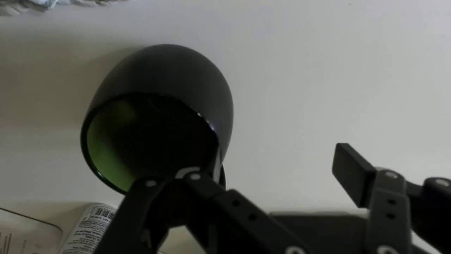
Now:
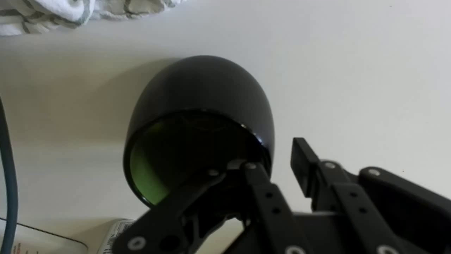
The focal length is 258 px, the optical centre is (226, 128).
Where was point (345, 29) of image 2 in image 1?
[306, 25]
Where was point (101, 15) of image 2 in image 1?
[71, 1]
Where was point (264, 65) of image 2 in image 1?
[230, 57]
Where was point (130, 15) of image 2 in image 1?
[99, 2]
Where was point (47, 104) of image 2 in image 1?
[19, 86]
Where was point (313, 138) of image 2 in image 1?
[278, 129]
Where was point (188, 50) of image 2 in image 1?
[157, 39]
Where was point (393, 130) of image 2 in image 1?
[353, 124]
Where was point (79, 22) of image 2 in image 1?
[46, 6]
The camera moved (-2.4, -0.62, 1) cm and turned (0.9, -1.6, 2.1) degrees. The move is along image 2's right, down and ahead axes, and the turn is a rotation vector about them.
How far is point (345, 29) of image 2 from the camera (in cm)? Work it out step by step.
Same point in image 1: (306, 25)
Lens distortion: small
Corrected for the turn = (306, 25) rotated by (-0.9, 1.6, -2.1) degrees = (310, 26)
Parallax in x = 310 - 345 = -35 px
Pixels from centre = 310 - 226 = 84 px
Depth = (focal length * move right - pixels from centre * move ahead) / parallax = (258 * (-2.4) - 84 * 1) / (-35) = (-619.2 - 84) / (-35) = -703.2 / (-35) = 20.1 cm
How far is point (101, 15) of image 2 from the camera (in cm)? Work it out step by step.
Same point in image 1: (71, 1)
Lens distortion: small
Corrected for the turn = (71, 1) rotated by (-0.9, 1.6, -2.1) degrees = (77, 13)
Parallax in x = 77 - 101 = -24 px
Pixels from centre = 77 - 226 = -149 px
Depth = (focal length * move right - pixels from centre * move ahead) / parallax = (258 * (-2.4) - (-149) * 1) / (-24) = (-619.2 - (-149)) / (-24) = -470.2 / (-24) = 19.6 cm
